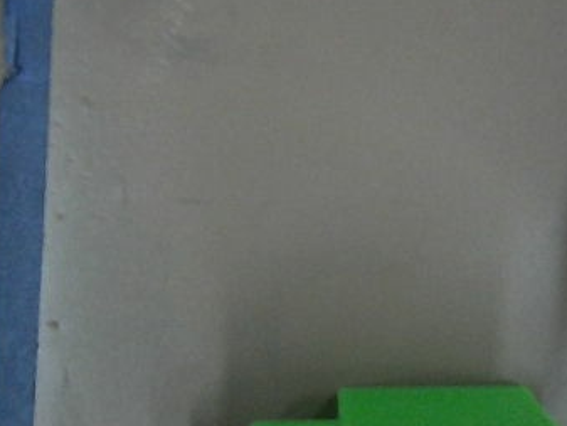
How far is the point at column 118, row 105 away from the point at column 370, row 273?
A: 3.7 inches B: 6.0 inches C: 1.5 inches D: 2.3 inches
D
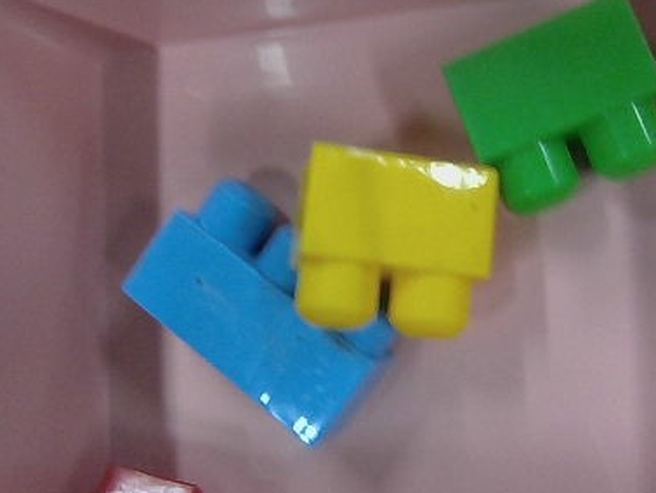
How far is the point at column 45, row 224 away from the point at column 58, row 162?
A: 1.0 inches B: 1.9 inches C: 3.4 inches
A
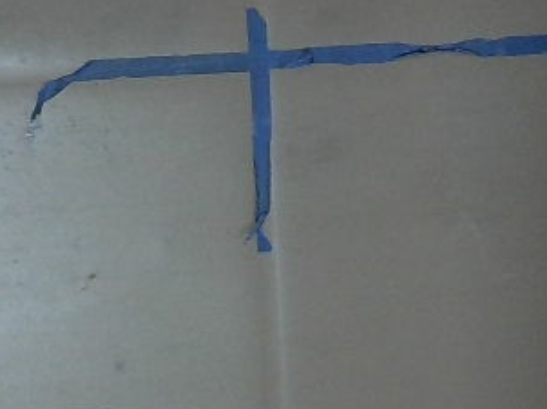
How far is the point at column 124, row 212 away from the point at column 116, row 53?
A: 3.3 inches B: 12.4 inches C: 6.4 inches
A
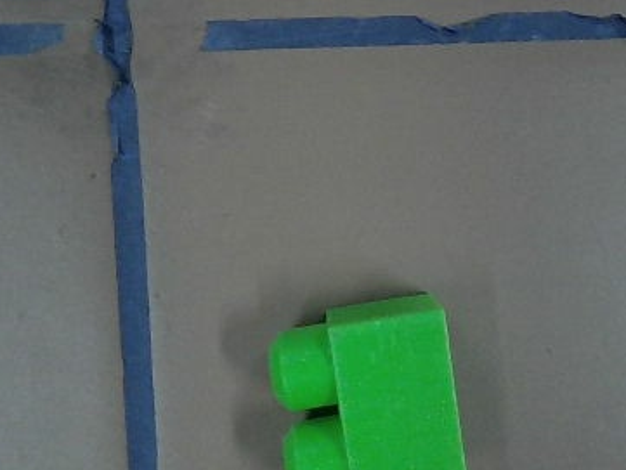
How far is the point at column 578, row 363 away from the point at column 489, row 358?
A: 0.6 inches B: 1.3 inches
B
